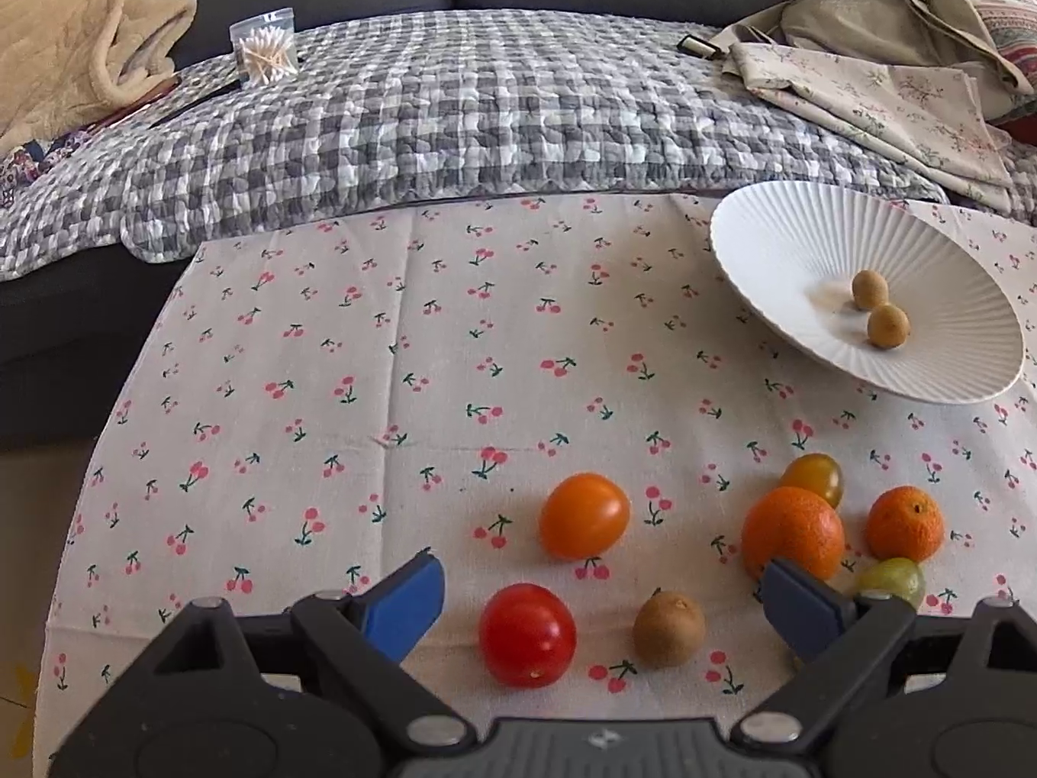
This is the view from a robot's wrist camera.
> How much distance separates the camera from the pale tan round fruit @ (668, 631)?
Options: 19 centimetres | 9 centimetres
19 centimetres
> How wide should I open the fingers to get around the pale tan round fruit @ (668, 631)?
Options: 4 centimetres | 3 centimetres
3 centimetres
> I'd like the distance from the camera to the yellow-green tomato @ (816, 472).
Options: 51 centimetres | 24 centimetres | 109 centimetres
24 centimetres
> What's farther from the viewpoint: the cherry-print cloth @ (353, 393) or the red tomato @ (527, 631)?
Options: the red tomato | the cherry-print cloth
the cherry-print cloth
